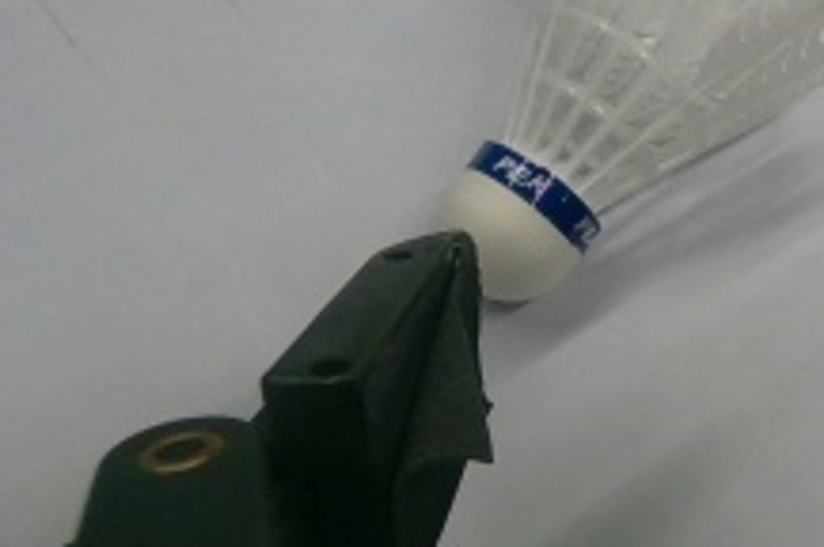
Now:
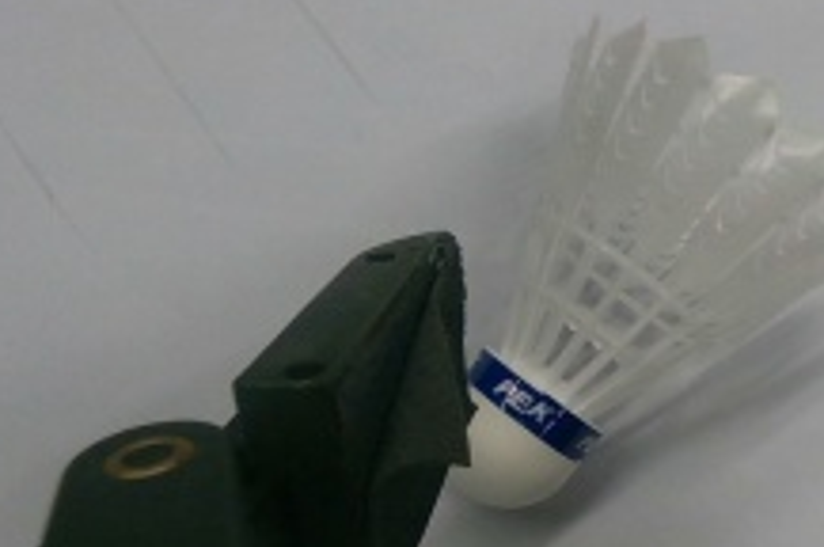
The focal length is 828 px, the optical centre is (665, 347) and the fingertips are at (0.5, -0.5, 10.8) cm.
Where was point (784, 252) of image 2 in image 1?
[768, 24]
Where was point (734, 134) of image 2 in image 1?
out of view
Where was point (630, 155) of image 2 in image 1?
out of view
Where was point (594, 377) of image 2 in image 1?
[590, 152]
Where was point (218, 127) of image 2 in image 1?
out of view
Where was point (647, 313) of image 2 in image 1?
[638, 83]
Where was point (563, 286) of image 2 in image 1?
[558, 63]
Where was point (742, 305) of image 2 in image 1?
[731, 81]
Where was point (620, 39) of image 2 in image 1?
out of view
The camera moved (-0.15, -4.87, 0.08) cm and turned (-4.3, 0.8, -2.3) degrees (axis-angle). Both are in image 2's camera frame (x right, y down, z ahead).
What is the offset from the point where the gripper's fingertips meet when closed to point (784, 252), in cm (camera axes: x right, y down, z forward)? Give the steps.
Same point in image 1: (768, 24)
Lens distortion: small
Without the rotation = (768, 24) rotated by (4.3, -0.8, 2.3) degrees = (774, -45)
Disparity in y = -45 - 252 = -297 px
Pixels from centre = -45 - 347 = -392 px
Depth = (focal length * move down - pixels from centre * move ahead) / disparity = (828 * (-4.87) - (-392) * 0.08) / (-297) = (-4032.36 - (-31.36)) / (-297) = -4001 / (-297) = 13.5 cm
Right of the camera = (x - centre x) * depth / focal length = (784 - 665) * 13.5 / 828 = 1.9 cm
Down from the camera = (y - centre y) * depth / focal length = (252 - 347) * 13.5 / 828 = -1.5 cm
From the fingertips = (right, down, depth) - fingertips = (1.9, -1.5, 13.5) - (0.5, -0.5, 10.8) = (1.4, -1.0, 2.7) cm
Is that point where the fingertips would close? no
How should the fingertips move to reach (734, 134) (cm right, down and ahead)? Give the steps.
Same point in image 1: out of view, so can't triangulate
Estimated depth ≈ 12.5 cm
Right of the camera = (x - centre x) * depth / focal length = (734 - 665) * 12.5 / 828 = 1.0 cm
Down from the camera = (y - centre y) * depth / focal length = (134 - 347) * 12.5 / 828 = -3.2 cm
From the fingertips = (right, down, depth) - fingertips = (1.0, -3.2, 12.5) - (0.5, -0.5, 10.8) = (0.5, -2.7, 1.7) cm
Is that point where the fingertips would close? no
